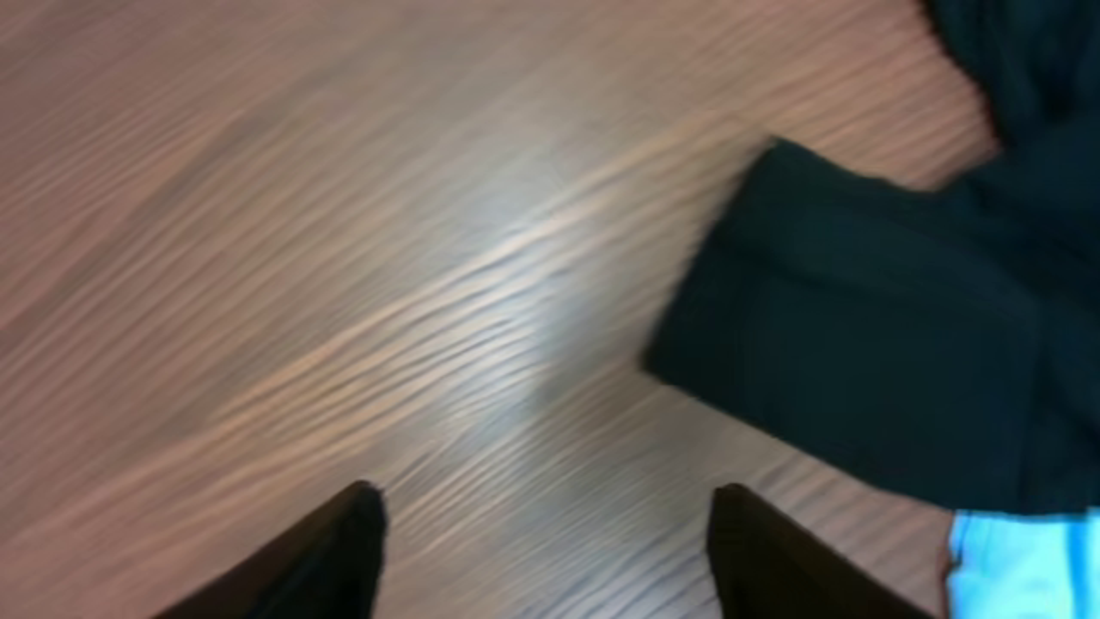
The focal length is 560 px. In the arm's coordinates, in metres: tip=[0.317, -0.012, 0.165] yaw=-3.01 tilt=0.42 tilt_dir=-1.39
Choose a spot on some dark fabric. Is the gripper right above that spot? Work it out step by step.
Dark fabric: at (880, 325)
Spot straight below the gripper: (554, 375)
Gap right in the picture ≈ 0.152 m
Gap up in the picture ≈ 0.025 m
Picture right, in the arm's axes = (cos(yaw), sin(yaw)) = (cos(-3.01), sin(-3.01)) = (-0.991, -0.131)
Picture up, in the arm's axes = (-sin(yaw), cos(yaw)) = (0.131, -0.991)
Move = gap right × picture right + gap up × picture up = 0.152 × (-0.991, -0.131) + 0.025 × (0.131, -0.991) = (-0.147, -0.045) m
Target = tip + move = (0.317, -0.012) + (-0.147, -0.045) = (0.170, -0.057) m
Length of the move = √((-0.147)² + (-0.045)²) = 0.154 m
Lined up (within 0.02 m)? 0.154 ≥ 0.02, so no
